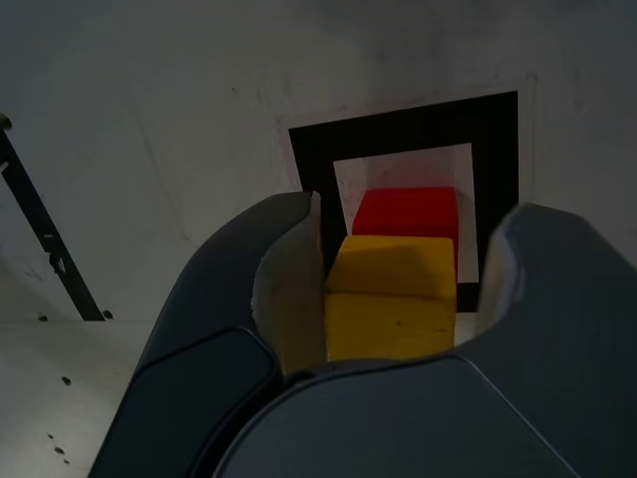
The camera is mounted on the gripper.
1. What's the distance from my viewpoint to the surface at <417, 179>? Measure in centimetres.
19
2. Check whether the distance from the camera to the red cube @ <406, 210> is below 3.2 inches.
No.
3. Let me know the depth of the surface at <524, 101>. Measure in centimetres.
16
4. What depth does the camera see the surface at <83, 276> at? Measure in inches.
11
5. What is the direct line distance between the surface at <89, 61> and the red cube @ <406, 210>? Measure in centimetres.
17
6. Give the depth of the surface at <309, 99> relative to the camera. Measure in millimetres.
182
